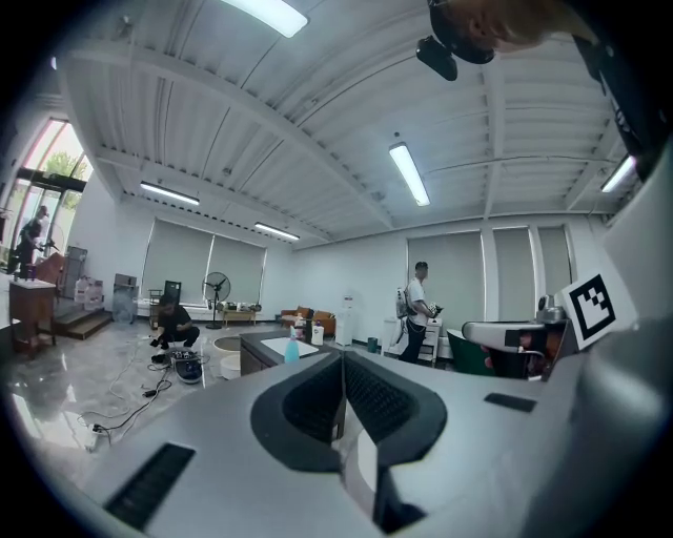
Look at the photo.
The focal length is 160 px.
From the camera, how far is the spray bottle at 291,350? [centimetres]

around 74.0 centimetres

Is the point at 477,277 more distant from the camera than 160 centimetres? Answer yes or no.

yes

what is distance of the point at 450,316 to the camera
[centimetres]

around 261.8 centimetres

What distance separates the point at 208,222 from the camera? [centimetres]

around 354.1 centimetres

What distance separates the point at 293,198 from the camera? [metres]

around 2.752 metres

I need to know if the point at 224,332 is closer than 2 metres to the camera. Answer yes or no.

no

